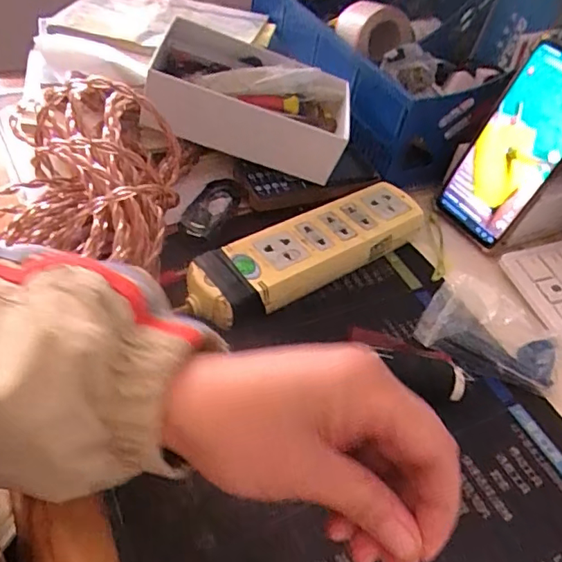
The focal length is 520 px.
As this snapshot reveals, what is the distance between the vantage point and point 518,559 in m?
0.295

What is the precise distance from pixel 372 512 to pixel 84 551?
16.7 centimetres

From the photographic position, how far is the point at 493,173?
45.7 centimetres

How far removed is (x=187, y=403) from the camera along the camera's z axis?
202mm

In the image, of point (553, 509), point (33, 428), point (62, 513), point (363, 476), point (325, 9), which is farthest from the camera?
point (325, 9)

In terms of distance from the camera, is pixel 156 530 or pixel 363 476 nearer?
pixel 363 476

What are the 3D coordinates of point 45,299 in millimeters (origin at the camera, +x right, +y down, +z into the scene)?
(-97, 8, 214)

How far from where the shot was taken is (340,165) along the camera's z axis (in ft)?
1.547

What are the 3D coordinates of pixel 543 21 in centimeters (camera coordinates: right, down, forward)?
(24.3, -24.0, 48.3)

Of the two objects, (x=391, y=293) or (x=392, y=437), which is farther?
(x=391, y=293)

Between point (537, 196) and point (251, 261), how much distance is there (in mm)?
247

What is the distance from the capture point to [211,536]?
11.23 inches

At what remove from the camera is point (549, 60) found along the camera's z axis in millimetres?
412

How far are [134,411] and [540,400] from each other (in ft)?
0.959

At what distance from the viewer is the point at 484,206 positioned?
1.527 ft

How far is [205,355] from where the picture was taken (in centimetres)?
21.9

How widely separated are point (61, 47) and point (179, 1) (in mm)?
197

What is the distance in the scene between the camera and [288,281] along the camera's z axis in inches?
14.67

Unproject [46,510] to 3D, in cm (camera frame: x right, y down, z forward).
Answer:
(-12.7, 12.4, 28.2)

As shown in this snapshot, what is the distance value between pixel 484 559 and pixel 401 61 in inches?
15.41

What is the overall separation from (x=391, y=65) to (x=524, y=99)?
0.383 ft

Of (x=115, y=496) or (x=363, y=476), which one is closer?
(x=363, y=476)

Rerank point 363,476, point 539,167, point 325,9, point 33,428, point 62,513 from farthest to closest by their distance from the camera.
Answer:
point 325,9 → point 539,167 → point 62,513 → point 363,476 → point 33,428
